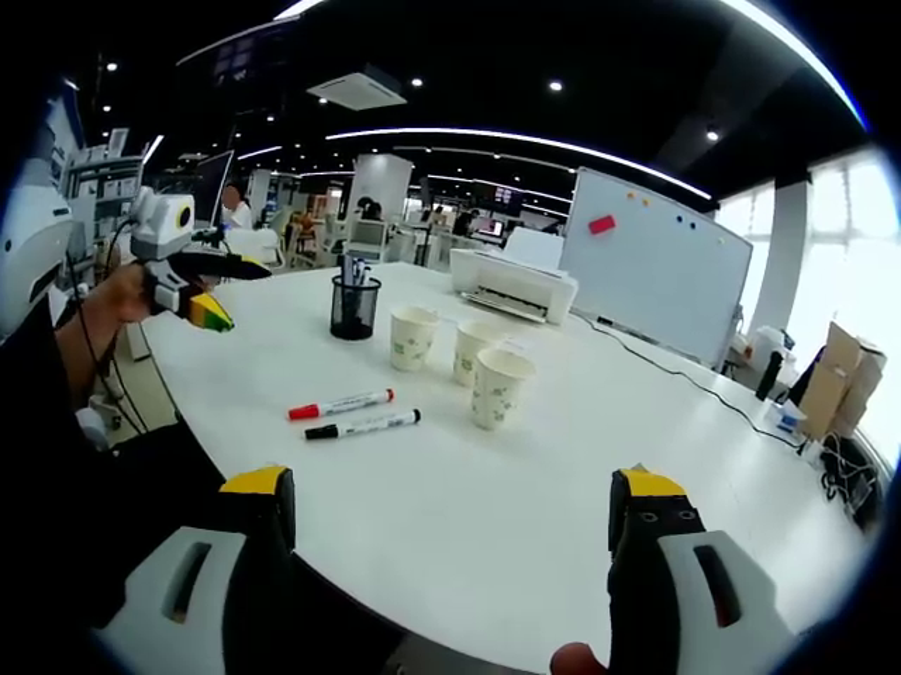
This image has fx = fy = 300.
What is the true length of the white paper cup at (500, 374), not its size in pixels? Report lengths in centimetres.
9.9cm
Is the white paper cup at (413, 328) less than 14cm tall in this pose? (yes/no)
Yes
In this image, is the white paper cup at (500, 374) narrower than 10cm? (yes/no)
Yes
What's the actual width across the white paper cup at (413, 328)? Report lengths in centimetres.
6.0cm
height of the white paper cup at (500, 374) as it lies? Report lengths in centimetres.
8.3cm
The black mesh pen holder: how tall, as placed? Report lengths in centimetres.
9.7cm
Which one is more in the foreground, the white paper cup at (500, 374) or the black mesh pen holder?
The white paper cup
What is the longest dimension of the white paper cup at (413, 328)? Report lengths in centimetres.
9.9cm
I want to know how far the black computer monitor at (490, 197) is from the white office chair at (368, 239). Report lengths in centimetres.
154.1cm
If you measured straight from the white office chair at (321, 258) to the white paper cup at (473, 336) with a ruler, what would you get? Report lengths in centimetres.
442.5cm
